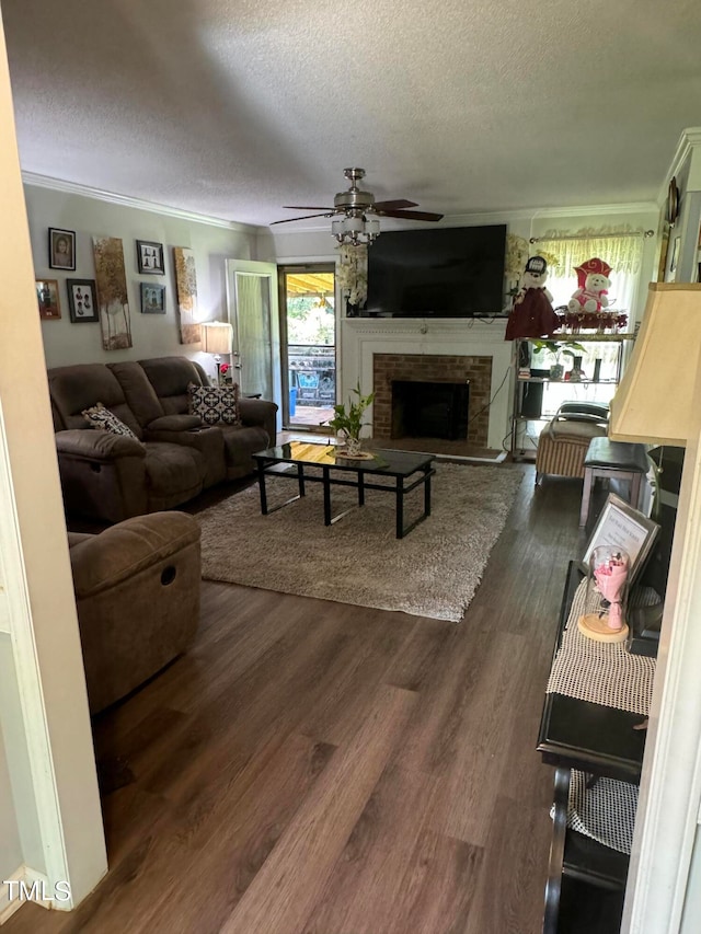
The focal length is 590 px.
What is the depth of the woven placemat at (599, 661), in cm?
133.2
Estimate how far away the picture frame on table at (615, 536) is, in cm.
161.3
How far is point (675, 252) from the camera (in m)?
3.725
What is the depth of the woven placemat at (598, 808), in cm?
136.6
